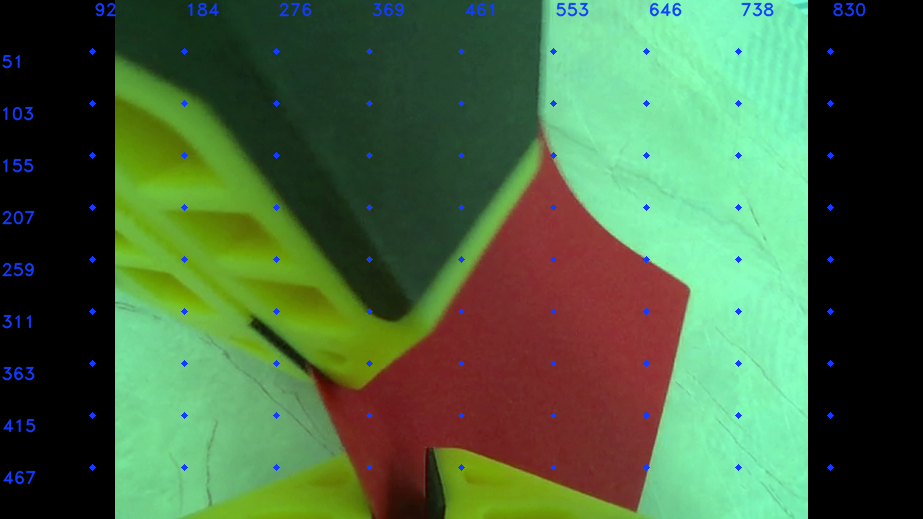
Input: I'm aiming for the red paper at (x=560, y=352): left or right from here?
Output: right
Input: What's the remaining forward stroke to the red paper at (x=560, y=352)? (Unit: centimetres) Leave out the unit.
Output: 4.8
